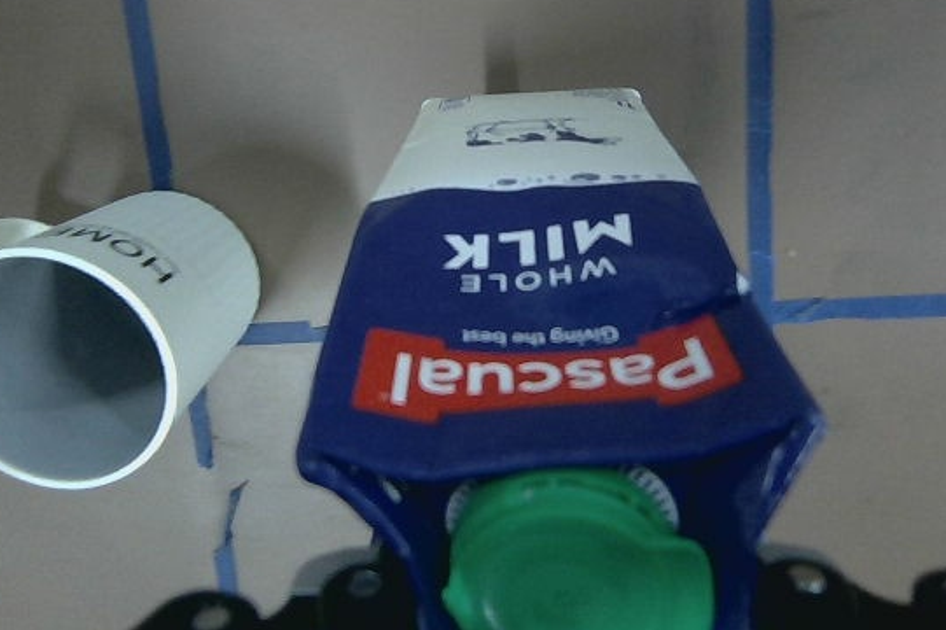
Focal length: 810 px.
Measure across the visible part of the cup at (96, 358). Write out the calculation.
Real span ≈ 8.6 cm
Edge pixels: (71, 221), (119, 479)
Span in the image = √((119 - 71)² + (479 - 221)²) = 262 px
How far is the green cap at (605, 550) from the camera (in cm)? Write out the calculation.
Real span ≈ 3.5 cm
Edge pixels: (452, 550), (702, 550)
Span in the image = 702 - 452 = 250 px
Depth = focal length · real span / span in the image = 810 · 3.5 / 250 = 11.3 cm
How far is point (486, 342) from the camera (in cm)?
13.1
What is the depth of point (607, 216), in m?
0.159
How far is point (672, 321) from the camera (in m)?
0.132
